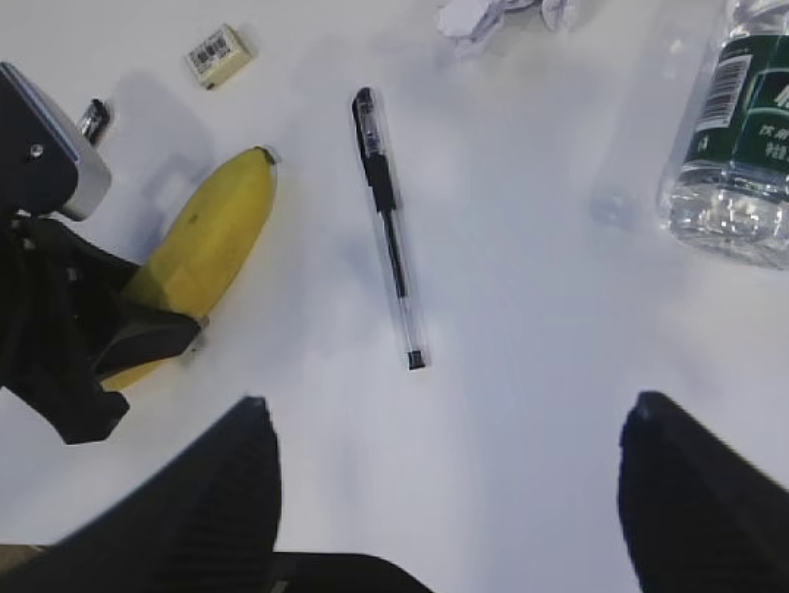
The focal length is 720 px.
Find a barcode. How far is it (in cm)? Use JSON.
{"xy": [216, 52], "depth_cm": 40.7}
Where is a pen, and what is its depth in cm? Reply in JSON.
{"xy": [387, 226], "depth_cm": 37.4}
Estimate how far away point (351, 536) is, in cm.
36.1
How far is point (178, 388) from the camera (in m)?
0.398
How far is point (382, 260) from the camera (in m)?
0.376
